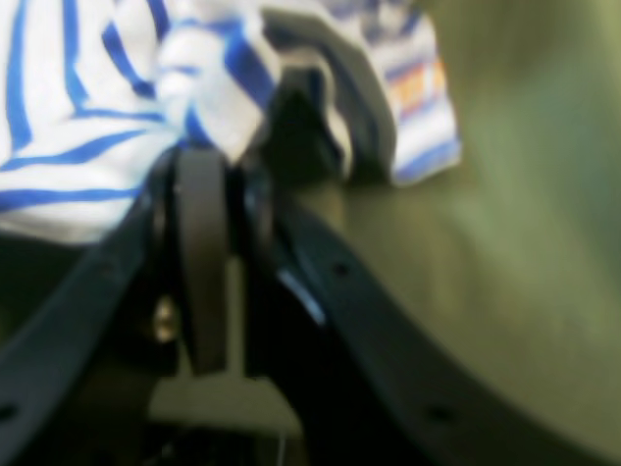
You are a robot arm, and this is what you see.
the point at 74,380 depth value (cm) ... 6.0
the point at 527,5 compared to the point at 419,121, nearer ... point at 419,121
the point at 530,204 → the point at 527,5 length (cm) ... 7.3
measured depth of the point at 528,121 (cm) ... 19.2
estimated depth of the point at 543,87 (cm) ... 19.4
